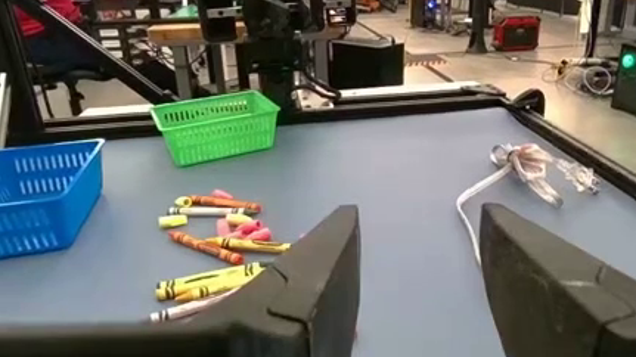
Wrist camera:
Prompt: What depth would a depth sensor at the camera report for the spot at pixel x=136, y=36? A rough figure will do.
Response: It's roughly 2.24 m from the lens.

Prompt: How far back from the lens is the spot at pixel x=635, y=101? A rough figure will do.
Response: Approximately 2.92 m.

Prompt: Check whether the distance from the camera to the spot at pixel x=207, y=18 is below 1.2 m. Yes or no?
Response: yes

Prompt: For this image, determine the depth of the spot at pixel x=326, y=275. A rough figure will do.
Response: I'd estimate 0.07 m.

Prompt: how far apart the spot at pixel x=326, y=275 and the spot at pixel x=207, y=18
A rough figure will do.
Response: I get 0.53 m.

